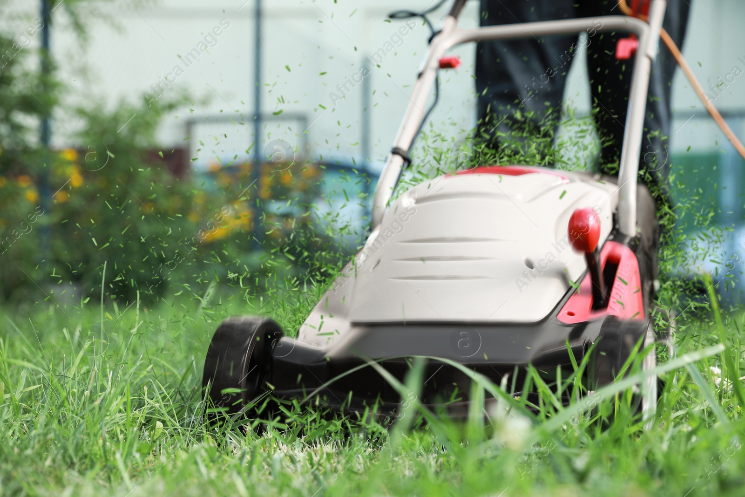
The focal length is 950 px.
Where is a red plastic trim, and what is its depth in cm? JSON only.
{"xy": [510, 171], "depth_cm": 128.1}
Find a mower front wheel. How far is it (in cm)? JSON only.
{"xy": [238, 364], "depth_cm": 110.0}
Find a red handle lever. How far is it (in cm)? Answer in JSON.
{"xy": [584, 230], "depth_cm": 110.8}
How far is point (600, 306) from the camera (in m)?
1.154
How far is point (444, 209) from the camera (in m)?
1.200
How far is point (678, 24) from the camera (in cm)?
162.5
